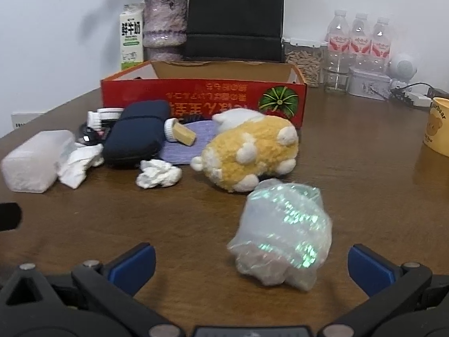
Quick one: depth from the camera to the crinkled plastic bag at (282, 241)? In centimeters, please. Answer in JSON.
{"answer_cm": 16.0}
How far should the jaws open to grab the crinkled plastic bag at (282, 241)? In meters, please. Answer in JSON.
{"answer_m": 0.056}
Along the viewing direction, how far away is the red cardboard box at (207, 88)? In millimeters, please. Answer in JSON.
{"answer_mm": 421}
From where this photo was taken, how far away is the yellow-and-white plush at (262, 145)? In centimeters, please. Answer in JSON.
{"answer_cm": 28.0}
